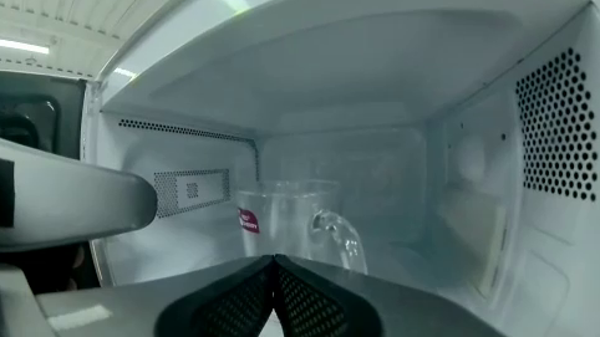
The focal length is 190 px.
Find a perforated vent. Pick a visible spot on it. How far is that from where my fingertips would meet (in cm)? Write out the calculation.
Where the fingertips would meet: pixel (270, 253), depth ≈ 10.7 cm
Perforated vent: pixel (166, 182), depth ≈ 20.3 cm
Ahead = object depth − fingertip depth = 20.3 − 10.7 = 9.6 cm
Right of the fingertips ≈ -13.0 cm
Down from the fingertips ≈ -3.3 cm
Total distance = √(ahead² + right² + down²) = √(9.6² + (-13.0)² + (-3.3)²) = 16.5 cm
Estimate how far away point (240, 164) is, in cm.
31.5
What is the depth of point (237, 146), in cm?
29.7
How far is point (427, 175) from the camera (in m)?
0.22
